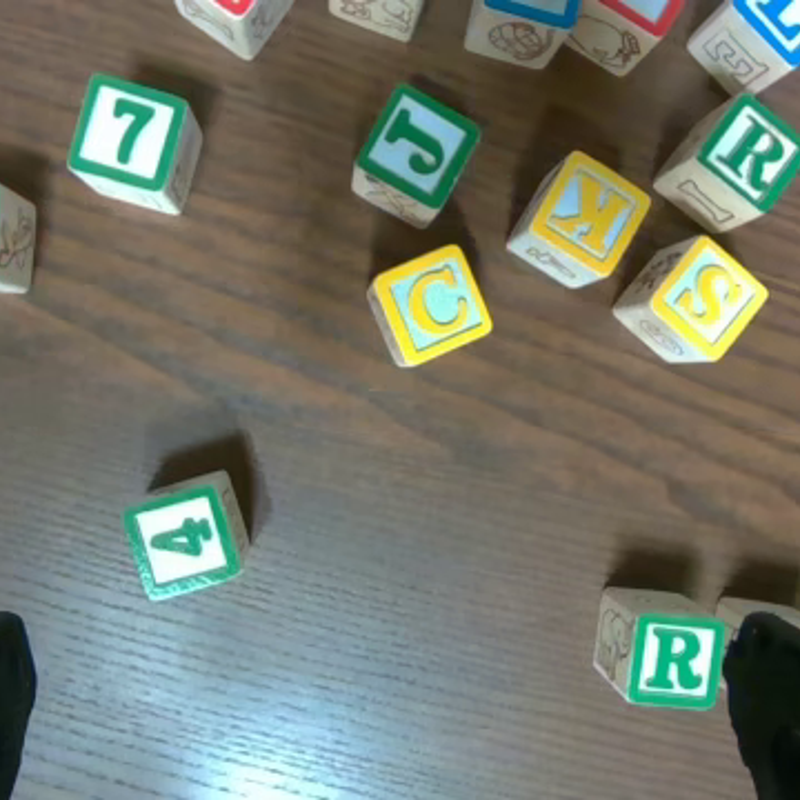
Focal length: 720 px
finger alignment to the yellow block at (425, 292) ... right: 1.7 cm, then up: 0.4 cm
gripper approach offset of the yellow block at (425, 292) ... 14.5 cm
